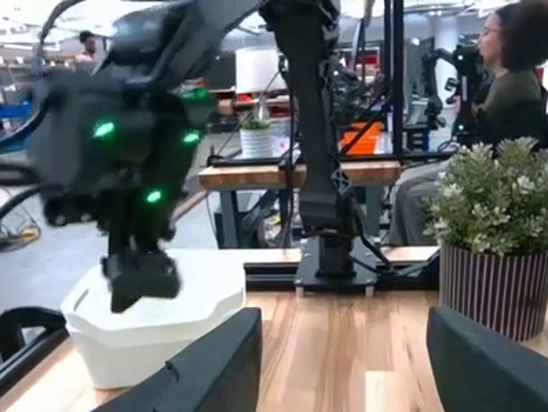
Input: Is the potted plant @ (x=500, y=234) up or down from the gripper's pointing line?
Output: Down.
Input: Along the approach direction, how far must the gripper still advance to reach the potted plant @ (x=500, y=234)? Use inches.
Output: 14.6 in.
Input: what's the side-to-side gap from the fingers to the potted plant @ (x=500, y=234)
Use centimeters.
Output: Right: 19.8 cm.
